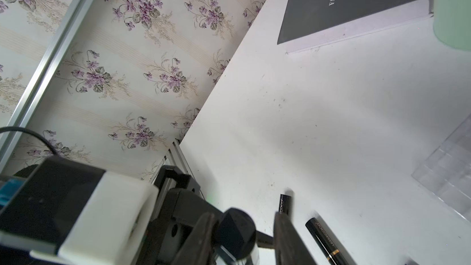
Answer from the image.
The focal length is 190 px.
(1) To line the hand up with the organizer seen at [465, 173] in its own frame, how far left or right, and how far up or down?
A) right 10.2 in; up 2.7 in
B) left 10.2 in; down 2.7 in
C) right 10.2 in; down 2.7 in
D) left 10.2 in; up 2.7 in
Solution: C) right 10.2 in; down 2.7 in
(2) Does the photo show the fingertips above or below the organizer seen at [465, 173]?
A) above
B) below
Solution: B) below
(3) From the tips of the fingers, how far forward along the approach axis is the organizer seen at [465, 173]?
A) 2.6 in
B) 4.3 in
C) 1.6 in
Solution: B) 4.3 in
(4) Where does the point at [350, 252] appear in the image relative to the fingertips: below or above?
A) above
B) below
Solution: B) below
